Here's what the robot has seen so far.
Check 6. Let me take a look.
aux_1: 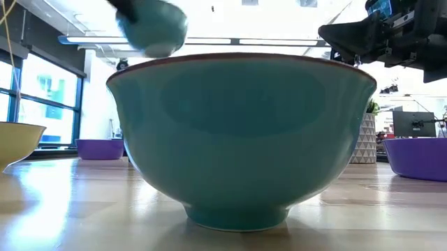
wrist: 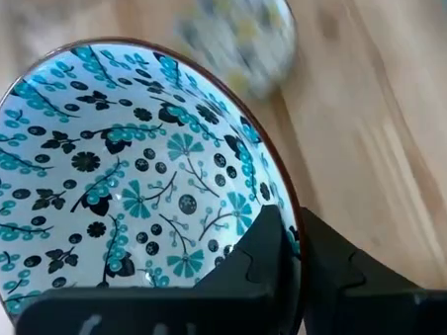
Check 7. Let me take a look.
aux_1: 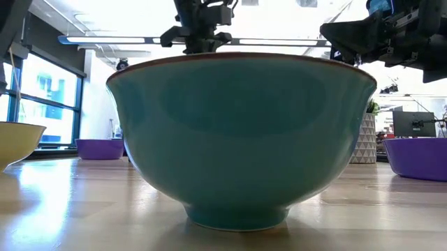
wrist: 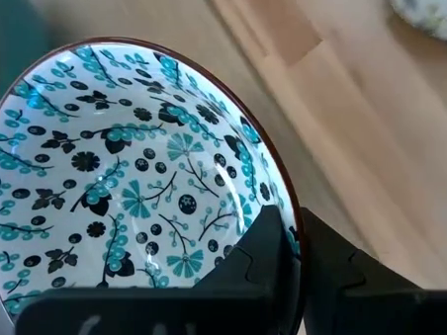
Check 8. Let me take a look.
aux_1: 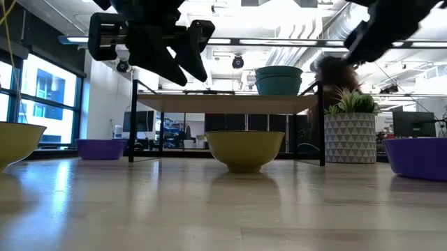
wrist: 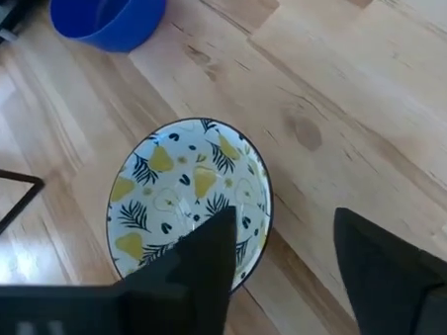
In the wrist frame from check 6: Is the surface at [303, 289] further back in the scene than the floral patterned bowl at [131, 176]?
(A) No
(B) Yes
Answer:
(A)
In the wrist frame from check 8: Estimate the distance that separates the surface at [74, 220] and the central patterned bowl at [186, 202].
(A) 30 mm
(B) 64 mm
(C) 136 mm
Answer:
(C)
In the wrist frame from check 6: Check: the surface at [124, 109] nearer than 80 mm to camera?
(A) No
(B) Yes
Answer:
(A)
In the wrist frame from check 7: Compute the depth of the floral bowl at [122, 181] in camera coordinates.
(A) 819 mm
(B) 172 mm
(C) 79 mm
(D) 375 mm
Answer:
(B)
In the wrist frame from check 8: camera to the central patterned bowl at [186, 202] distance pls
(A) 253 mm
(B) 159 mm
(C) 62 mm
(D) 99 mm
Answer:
(A)
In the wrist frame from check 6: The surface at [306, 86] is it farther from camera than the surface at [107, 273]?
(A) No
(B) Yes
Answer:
(B)
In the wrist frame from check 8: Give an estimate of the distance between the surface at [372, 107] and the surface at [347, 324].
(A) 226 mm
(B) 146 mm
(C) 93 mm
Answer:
(B)
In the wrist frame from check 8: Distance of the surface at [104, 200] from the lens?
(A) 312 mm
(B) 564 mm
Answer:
(A)
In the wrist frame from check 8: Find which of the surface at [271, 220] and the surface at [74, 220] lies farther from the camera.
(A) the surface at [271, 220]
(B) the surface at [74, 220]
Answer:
(B)
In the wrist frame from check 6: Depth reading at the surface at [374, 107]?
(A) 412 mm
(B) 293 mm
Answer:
(B)
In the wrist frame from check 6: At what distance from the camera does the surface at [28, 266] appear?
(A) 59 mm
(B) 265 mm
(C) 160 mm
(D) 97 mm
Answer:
(C)
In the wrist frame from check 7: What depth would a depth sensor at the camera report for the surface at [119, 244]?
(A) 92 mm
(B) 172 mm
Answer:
(B)
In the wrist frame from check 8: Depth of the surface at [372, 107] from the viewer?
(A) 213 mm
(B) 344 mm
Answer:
(A)
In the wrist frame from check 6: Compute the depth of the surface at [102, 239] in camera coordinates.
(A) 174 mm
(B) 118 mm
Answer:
(A)
